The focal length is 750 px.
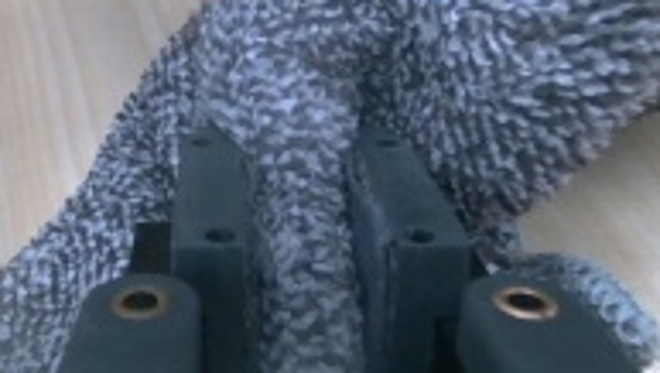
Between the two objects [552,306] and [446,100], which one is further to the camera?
[446,100]

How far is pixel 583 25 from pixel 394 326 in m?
0.041

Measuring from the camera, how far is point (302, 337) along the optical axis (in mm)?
84

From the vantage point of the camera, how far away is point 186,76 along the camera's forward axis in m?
0.113

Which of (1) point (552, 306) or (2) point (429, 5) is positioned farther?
(2) point (429, 5)

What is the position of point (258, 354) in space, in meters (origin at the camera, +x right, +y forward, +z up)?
(-0.008, 0.083, -0.018)

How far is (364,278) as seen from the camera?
8.5 centimetres

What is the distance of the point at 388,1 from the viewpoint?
0.331 feet

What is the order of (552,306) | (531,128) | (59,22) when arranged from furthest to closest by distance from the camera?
(59,22), (531,128), (552,306)

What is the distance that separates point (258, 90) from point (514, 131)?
3.2 centimetres

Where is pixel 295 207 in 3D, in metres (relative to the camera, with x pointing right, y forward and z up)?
(-0.004, 0.090, -0.002)

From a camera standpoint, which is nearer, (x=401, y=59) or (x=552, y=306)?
(x=552, y=306)

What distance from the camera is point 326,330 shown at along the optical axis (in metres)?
0.084

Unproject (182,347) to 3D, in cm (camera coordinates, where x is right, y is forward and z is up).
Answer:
(-1.3, 6.3, -1.4)

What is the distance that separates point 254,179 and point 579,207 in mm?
60

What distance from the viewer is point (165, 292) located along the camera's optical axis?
70 mm

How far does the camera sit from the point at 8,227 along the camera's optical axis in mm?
153

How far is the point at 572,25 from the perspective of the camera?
90 millimetres

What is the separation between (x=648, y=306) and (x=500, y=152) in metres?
0.040

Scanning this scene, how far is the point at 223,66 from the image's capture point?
0.337 ft

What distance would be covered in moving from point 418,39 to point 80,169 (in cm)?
8.9

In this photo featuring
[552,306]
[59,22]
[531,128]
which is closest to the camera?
[552,306]

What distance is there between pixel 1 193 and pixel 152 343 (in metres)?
0.113
